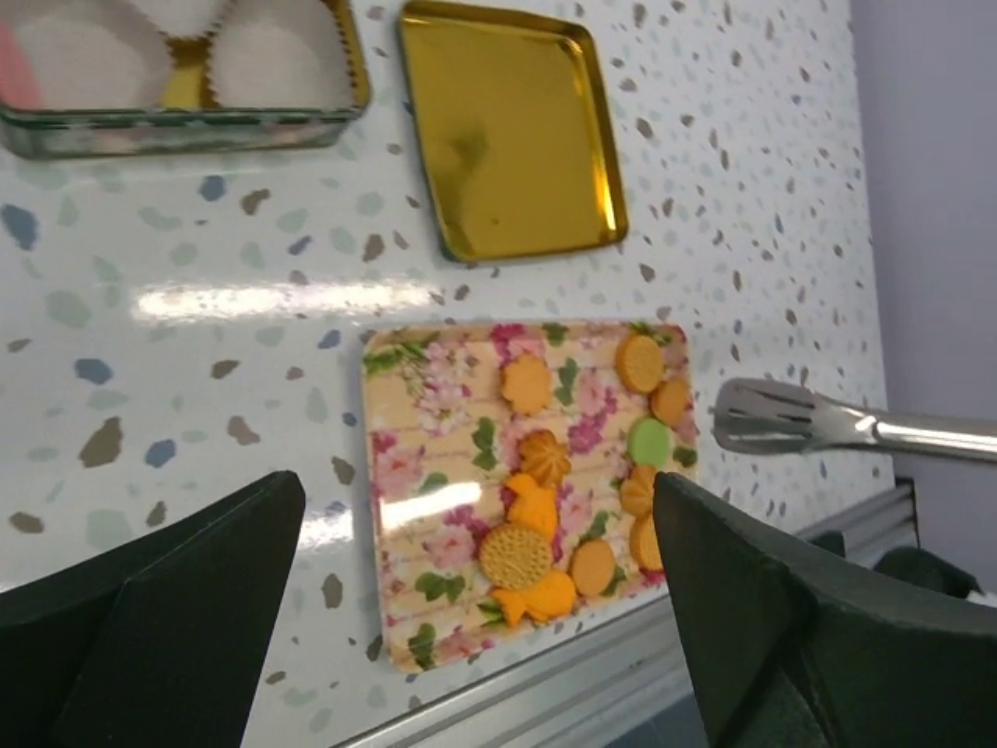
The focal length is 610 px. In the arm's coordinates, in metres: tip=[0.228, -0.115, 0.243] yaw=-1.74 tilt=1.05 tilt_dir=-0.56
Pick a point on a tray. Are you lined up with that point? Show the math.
Tray: at (521, 164)
Spot straight below the gripper: (259, 451)
Error right in the image ≈ 0.174 m
Error up in the image ≈ 0.210 m
Image right, in the arm's axes = (cos(yaw), sin(yaw)) = (cos(-1.74), sin(-1.74)) = (-0.168, -0.986)
Image up, in the arm's axes = (-sin(yaw), cos(yaw)) = (0.986, -0.168)
Move = error right × image right + error up × image up = 0.174 × (-0.168, -0.986) + 0.210 × (0.986, -0.168) = (0.178, -0.207) m
Target = tip + move = (0.228, -0.115) + (0.178, -0.207) = (0.406, -0.322) m
Length of the move = √(0.178² + (-0.207)²) = 0.273 m
Lined up (within 0.02 m)? 0.273 ≥ 0.02, so no
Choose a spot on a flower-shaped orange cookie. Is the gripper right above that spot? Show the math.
Flower-shaped orange cookie: at (524, 374)
Spot straight below the gripper: (259, 451)
Error right in the image ≈ 0.170 m
Error up in the image ≈ 0.052 m
Image right, in the arm's axes = (cos(yaw), sin(yaw)) = (cos(-1.74), sin(-1.74)) = (-0.168, -0.986)
Image up, in the arm's axes = (-sin(yaw), cos(yaw)) = (0.986, -0.168)
Move = error right × image right + error up × image up = 0.170 × (-0.168, -0.986) + 0.052 × (0.986, -0.168) = (0.023, -0.176) m
Target = tip + move = (0.228, -0.115) + (0.023, -0.176) = (0.251, -0.291) m
Length of the move = √(0.023² + (-0.176)²) = 0.177 m
Lined up (within 0.02 m)? 0.177 ≥ 0.02, so no
